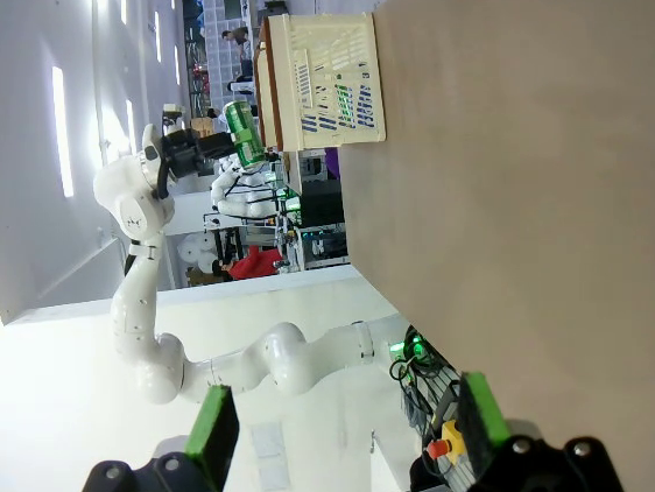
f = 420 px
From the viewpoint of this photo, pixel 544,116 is 12.9 inches away.
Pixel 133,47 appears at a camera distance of 151.9 inches.
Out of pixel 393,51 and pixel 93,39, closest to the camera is pixel 393,51.
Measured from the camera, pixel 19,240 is 75.7 inches away.
